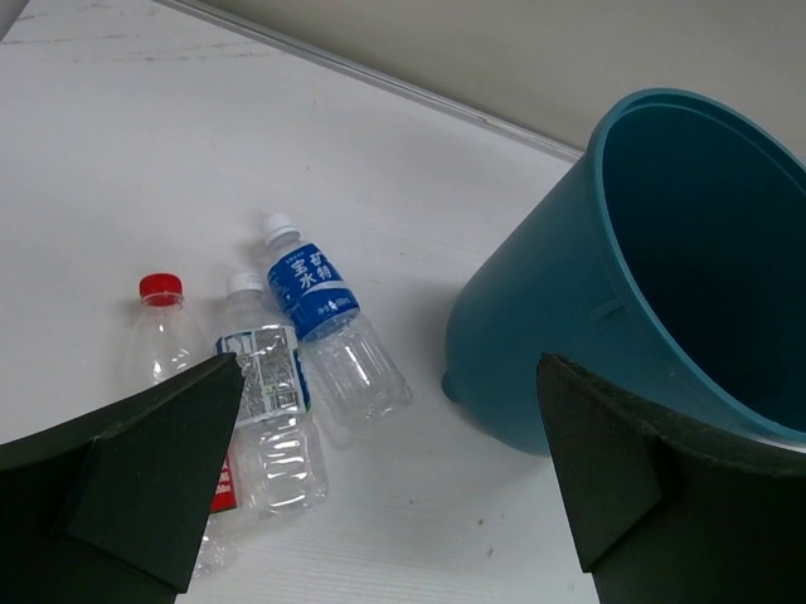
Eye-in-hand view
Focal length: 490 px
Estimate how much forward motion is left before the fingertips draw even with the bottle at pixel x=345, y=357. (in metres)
0.151 m in the pointing direction.

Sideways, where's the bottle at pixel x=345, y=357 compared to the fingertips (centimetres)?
Just about 4.6 cm left.

